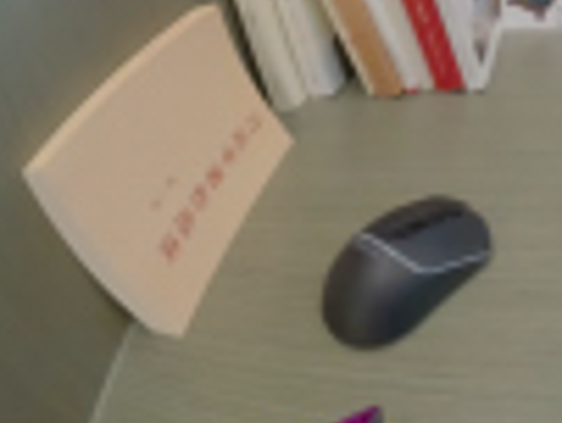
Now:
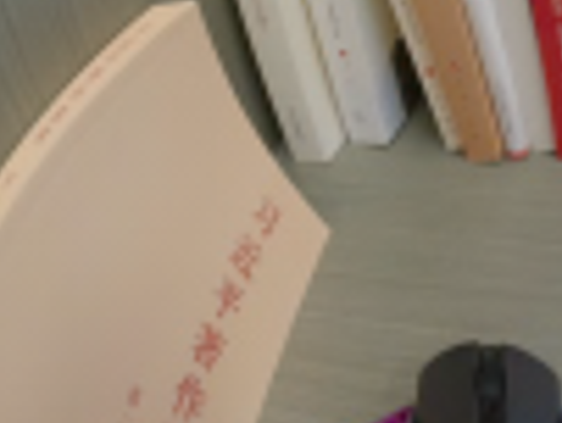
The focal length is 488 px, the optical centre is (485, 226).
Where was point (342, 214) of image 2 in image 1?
[301, 133]
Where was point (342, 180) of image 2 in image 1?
[303, 118]
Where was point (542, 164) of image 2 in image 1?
[428, 95]
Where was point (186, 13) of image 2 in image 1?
[210, 13]
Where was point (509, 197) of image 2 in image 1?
[402, 113]
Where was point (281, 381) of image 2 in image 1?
[254, 210]
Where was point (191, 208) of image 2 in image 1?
[213, 104]
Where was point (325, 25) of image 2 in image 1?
[289, 22]
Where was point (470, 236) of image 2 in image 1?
[374, 133]
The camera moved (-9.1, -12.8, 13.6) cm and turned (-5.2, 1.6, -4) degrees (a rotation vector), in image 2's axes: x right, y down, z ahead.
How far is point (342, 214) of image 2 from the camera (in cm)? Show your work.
Match in image 1: (301, 133)
Lens distortion: too large to triangulate
Depth ~ 26.9 cm
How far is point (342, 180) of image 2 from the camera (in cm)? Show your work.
Match in image 1: (303, 118)
Lens distortion: too large to triangulate
Depth ~ 28.5 cm
